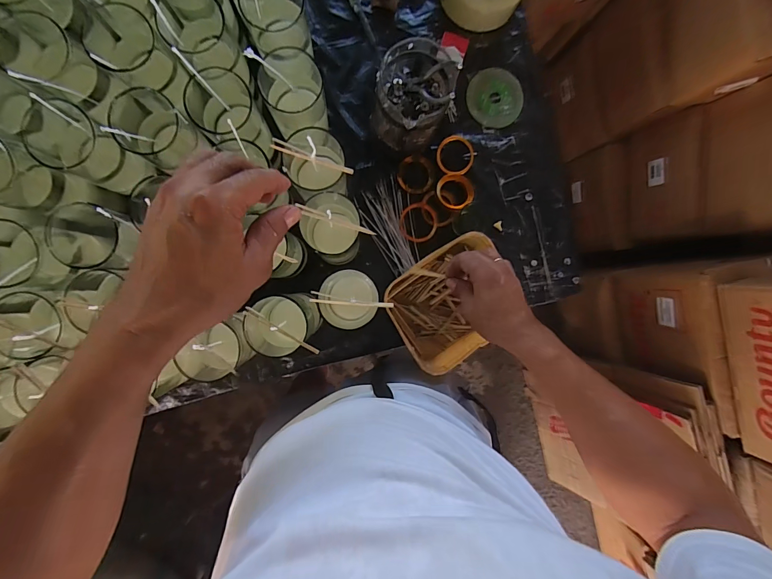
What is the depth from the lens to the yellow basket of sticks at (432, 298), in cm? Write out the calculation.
Edges: (392, 322), (494, 247)
Physical size parallel to the image plane ~ 20.2 cm
Size in the image = sqrt((494 - 392)**2 + (322 - 247)**2) = 127 px
Focal length ~ 370 px
Depth = focal length * physical size / size in the image = 370 * 20.2 / 127 = 58.9 cm
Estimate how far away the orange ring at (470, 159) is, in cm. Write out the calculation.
Edges: (455, 135), (455, 175)
Physical size parallel to the image plane ~ 6.7 cm
Size in the image = 175 - 135 = 40 px
Depth = focal length * physical size / size in the image = 370 * 6.7 / 40 = 62.0 cm
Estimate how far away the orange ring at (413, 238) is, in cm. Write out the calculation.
Edges: (419, 201), (419, 243)
Physical size parallel to the image plane ~ 6.8 cm
Size in the image = 243 - 201 = 42 px
Depth = focal length * physical size / size in the image = 370 * 6.8 / 42 = 59.9 cm
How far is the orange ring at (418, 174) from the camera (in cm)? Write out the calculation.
Edges: (415, 154), (415, 195)
Physical size parallel to the image plane ~ 6.6 cm
Size in the image = 195 - 154 = 41 px
Depth = focal length * physical size / size in the image = 370 * 6.6 / 41 = 59.6 cm
